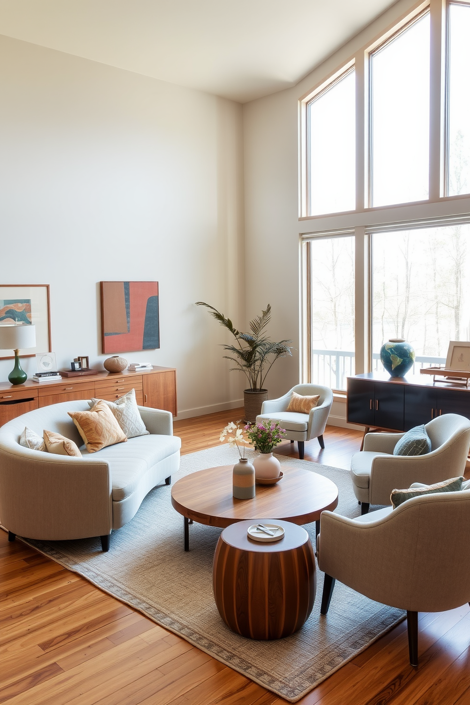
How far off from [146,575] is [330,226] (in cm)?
500

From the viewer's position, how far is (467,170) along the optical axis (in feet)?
18.8

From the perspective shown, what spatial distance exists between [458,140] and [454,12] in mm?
1334

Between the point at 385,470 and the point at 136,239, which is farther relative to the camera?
the point at 136,239

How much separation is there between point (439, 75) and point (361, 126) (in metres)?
1.02

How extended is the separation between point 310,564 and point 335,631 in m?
0.38

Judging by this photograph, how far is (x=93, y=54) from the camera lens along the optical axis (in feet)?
20.3

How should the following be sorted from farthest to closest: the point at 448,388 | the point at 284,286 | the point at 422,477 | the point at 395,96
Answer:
the point at 284,286
the point at 395,96
the point at 448,388
the point at 422,477

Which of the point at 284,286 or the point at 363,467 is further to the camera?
the point at 284,286

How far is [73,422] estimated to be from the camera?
455 cm

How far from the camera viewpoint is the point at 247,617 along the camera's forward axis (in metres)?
2.63

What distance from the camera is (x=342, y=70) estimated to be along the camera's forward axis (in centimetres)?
683

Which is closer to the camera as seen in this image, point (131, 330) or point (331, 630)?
point (331, 630)

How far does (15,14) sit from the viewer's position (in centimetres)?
532

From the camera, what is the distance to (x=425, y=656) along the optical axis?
2.56 metres

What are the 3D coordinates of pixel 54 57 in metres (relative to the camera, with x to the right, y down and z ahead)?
(-1.94, -3.18, 5.96)

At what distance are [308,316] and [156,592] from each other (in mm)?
5010

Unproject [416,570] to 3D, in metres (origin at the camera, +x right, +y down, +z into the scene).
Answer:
(0.80, 0.96, 2.43)

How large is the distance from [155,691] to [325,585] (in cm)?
100

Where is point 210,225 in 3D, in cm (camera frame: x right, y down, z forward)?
(-35, -178, 775)

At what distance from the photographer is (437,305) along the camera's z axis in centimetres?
616

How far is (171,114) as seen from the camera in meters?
7.15

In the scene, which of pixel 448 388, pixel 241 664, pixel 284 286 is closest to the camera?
pixel 241 664
